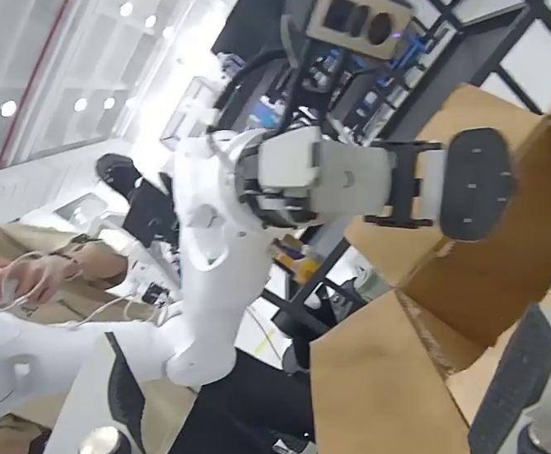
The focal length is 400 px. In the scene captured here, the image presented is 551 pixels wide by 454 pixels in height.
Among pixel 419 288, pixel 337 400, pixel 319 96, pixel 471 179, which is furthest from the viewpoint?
pixel 419 288

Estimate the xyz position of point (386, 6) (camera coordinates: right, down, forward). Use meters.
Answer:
(0.063, -0.125, 0.239)

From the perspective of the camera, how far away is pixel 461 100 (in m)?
0.445

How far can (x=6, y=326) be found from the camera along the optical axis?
0.512m

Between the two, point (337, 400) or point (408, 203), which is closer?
point (408, 203)

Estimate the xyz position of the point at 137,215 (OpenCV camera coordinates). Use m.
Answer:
(-0.542, -0.025, 1.687)

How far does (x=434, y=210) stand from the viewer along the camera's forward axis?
222mm

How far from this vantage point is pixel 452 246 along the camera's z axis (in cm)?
41.1

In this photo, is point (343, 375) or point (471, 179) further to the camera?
point (343, 375)

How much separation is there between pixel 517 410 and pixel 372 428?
25.3cm

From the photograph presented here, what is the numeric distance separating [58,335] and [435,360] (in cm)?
48.1

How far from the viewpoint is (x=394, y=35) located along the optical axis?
251 millimetres

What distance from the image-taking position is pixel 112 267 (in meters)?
1.025

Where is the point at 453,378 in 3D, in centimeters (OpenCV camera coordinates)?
(12.9, 11.3, 26.8)

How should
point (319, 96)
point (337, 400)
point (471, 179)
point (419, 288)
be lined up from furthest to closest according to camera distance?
point (419, 288) → point (337, 400) → point (319, 96) → point (471, 179)

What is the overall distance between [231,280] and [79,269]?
2.274 ft

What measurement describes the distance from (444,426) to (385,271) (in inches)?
8.69

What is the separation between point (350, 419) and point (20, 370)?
1.390 ft

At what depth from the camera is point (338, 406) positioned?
0.338m

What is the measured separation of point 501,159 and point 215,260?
27.4cm

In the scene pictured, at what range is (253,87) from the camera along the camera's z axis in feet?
2.670

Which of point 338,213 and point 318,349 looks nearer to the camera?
point 338,213

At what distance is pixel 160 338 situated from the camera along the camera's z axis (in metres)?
0.528
